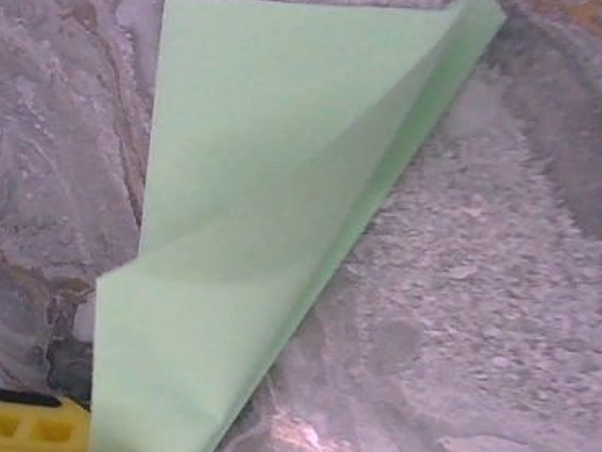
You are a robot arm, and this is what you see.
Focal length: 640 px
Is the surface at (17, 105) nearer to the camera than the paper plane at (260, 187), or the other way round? paper plane at (260, 187)
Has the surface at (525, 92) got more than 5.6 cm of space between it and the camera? yes
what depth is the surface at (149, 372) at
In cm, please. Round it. 16
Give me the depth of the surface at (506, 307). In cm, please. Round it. 13
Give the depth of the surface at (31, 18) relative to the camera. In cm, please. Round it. 19
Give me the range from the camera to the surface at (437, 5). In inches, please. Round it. 5
